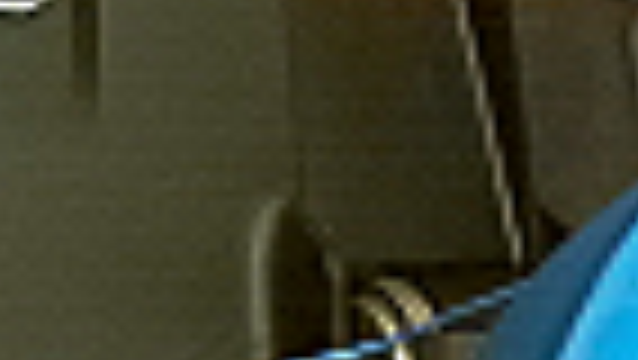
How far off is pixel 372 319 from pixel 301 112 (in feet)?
0.583

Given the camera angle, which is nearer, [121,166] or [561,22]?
[121,166]

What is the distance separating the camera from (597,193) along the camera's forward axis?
62.3 cm

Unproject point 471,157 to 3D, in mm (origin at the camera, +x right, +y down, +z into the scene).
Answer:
(113, -16, 616)

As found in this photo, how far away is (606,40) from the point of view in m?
0.672

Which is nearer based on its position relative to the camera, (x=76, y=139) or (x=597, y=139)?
(x=76, y=139)

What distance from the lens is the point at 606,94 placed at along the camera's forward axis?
2.154 feet

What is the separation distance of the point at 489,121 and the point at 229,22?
8.89 inches

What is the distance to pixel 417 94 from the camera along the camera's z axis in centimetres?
61.0

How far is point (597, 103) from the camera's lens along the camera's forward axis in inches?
25.52

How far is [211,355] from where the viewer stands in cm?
44.1

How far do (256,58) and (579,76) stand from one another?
0.277 meters

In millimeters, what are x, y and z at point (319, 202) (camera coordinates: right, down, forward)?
(0, 15, 536)

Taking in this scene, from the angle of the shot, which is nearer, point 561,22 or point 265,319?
point 265,319

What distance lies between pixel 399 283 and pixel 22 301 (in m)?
0.199

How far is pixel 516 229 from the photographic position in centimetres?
60.0

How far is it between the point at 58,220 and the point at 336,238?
18.3 centimetres

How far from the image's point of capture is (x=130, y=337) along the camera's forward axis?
1.400 ft

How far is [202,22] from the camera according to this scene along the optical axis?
0.500m

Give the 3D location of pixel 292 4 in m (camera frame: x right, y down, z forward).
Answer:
(-0.020, -0.122, 0.582)

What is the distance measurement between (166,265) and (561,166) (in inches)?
12.48
